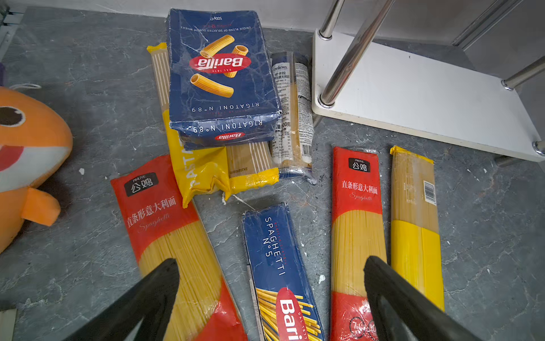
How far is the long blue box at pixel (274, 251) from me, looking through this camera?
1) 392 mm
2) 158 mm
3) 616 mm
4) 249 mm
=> 4)
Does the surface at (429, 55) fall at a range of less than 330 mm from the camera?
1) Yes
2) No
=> 2)
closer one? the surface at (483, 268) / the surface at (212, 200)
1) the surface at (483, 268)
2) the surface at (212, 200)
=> 2)
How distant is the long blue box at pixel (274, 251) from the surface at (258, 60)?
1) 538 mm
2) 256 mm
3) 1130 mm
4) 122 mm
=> 2)
